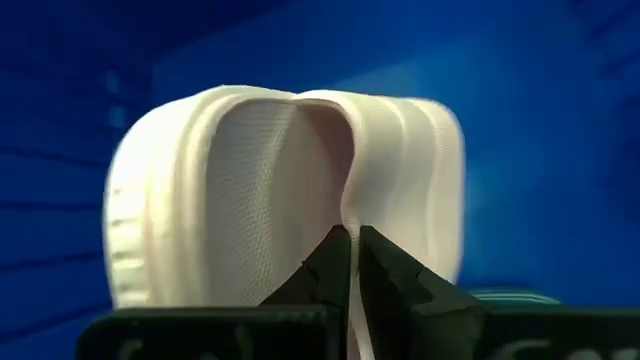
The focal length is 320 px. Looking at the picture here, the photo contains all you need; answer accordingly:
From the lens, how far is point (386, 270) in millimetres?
72

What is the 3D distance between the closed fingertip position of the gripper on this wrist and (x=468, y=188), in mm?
193

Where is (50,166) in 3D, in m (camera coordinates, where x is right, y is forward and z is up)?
(-0.153, 0.180, 0.009)

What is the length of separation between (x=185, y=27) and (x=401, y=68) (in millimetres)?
210

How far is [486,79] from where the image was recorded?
274 millimetres

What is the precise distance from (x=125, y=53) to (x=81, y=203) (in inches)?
5.84

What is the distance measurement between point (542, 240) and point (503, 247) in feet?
0.100

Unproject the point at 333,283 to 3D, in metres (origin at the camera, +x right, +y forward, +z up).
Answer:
(0.002, 0.066, -0.020)

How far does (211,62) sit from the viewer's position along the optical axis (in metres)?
0.315

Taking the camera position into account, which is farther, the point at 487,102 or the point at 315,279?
the point at 487,102

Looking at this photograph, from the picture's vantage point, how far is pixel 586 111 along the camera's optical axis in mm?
260

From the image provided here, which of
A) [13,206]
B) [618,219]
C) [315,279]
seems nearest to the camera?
[315,279]

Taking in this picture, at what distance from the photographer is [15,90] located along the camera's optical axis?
17.1cm

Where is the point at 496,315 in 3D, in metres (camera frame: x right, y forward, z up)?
(0.019, 0.035, -0.014)

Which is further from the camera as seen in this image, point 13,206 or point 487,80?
point 487,80

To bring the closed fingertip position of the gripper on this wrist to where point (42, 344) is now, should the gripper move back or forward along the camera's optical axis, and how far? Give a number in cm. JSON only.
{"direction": "forward", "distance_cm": 4.6}

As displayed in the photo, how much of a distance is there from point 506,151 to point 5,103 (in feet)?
1.087

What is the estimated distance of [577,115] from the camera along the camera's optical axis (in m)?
0.261

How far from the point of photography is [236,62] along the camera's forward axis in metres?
0.311

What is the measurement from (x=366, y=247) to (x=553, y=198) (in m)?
0.244

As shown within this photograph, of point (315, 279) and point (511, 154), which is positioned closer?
point (315, 279)

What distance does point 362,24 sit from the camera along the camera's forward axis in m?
0.294

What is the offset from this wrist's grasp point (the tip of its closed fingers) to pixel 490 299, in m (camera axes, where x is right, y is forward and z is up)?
(0.111, 0.122, -0.065)

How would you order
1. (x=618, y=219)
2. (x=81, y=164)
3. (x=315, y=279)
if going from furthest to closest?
(x=618, y=219) > (x=81, y=164) > (x=315, y=279)

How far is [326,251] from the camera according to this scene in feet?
0.273

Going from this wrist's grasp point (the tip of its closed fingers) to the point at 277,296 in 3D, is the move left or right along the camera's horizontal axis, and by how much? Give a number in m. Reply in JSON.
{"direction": "left", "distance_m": 0.019}

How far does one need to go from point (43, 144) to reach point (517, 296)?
318 mm
